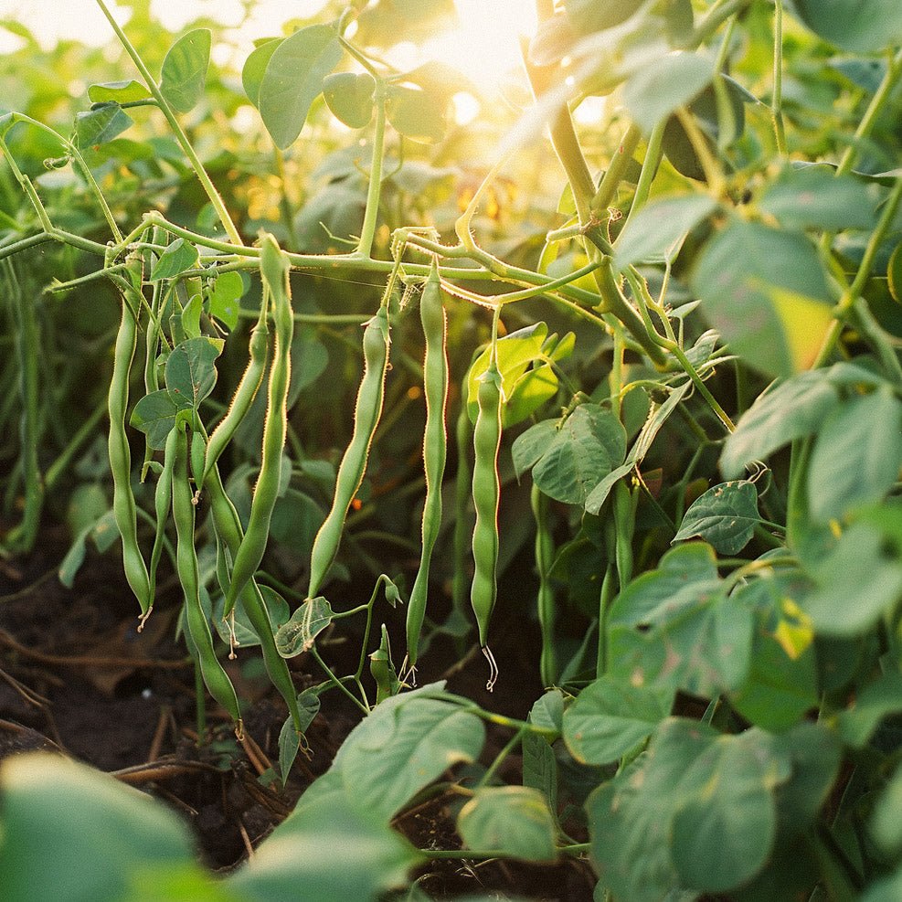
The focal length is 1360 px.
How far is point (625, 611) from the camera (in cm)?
43.4
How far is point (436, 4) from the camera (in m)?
0.571
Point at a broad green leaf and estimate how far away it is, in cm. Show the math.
Position in the image: (726, 813)
Opposite edges: (705, 890), (750, 729)
Apparent span = sqrt((750 - 705)^2 + (890 - 729)^2) = 167 px
Physical span ≈ 4.9 cm
Depth = focal length * physical span / apparent span = 1360 * 4.9 / 167 = 39.9 cm
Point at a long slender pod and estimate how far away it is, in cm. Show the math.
Position in the image: (431, 449)
Opposite edges: (412, 668), (437, 265)
Apparent span = sqrt((437 - 412)^2 + (668 - 265)^2) = 404 px
Physical span ≈ 16.0 cm
Depth = focal length * physical span / apparent span = 1360 * 16.0 / 404 = 53.9 cm
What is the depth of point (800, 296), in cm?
38.2
